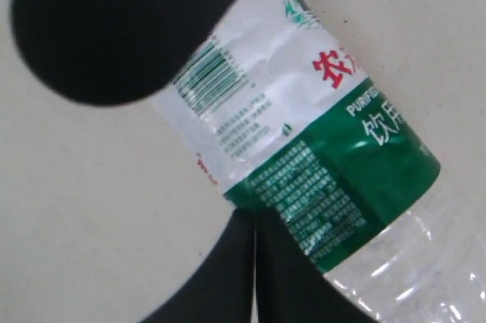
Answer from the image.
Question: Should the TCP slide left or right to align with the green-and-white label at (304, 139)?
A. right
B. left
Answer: A.

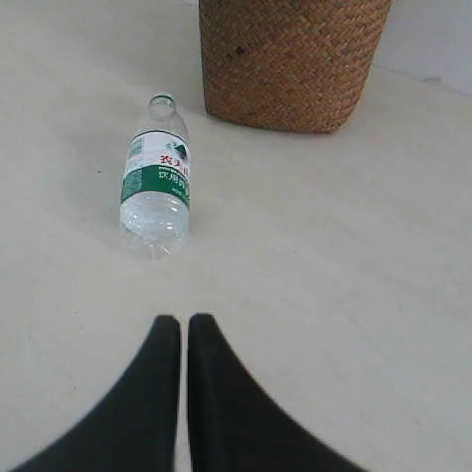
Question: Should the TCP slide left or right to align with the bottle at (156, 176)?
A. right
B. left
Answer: B.

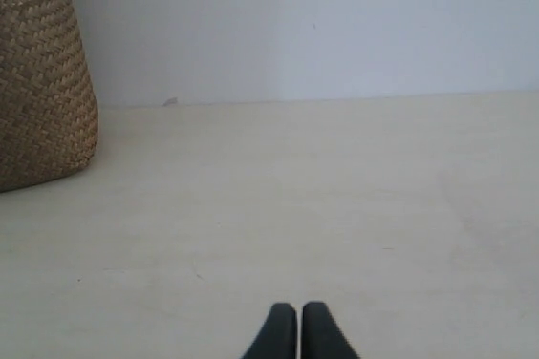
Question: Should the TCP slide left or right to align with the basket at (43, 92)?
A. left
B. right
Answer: A.

